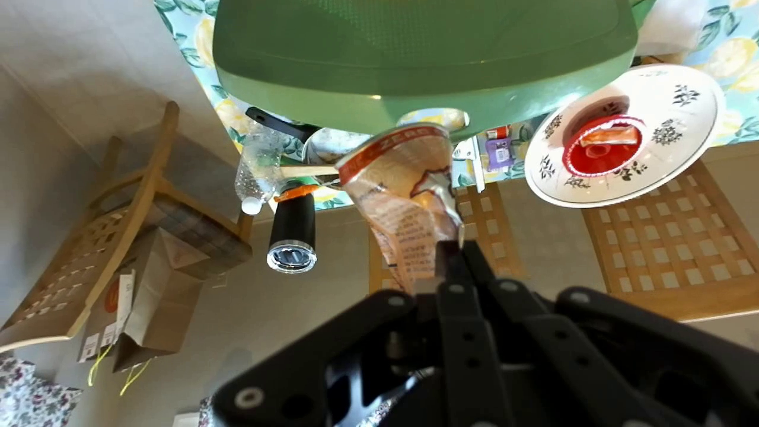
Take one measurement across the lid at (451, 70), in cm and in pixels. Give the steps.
True size ~ 25.9 cm
Endpoints: (216, 70), (626, 70)
Size in pixels = 626 - 216 = 410 px
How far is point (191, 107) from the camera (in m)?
1.692
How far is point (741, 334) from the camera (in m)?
1.091
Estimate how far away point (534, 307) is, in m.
0.116
